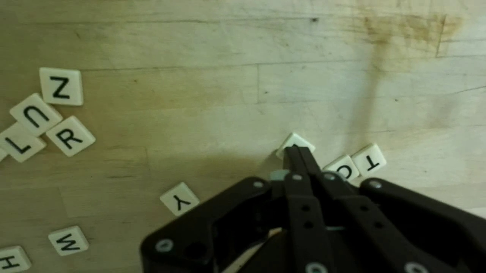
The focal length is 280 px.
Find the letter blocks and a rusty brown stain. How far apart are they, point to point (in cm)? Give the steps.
Letter blocks: at (179, 193), depth ≈ 18.0 cm
Rusty brown stain: at (402, 32), depth ≈ 16.0 cm
Offset in the image plane ≈ 16.5 cm
Depth offset = 18.0 - 16.0 = 2.0 cm
Distance = √(offset in the image plane² + depth offset²) = √(16.5² + 2.0²) = 16.6 cm
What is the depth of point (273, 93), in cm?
16.5
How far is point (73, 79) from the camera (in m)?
0.15
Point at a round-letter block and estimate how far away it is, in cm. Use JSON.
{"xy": [341, 165], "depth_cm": 18.7}
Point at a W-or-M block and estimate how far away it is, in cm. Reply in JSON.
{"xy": [69, 240], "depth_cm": 18.2}
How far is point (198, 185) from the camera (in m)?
0.18
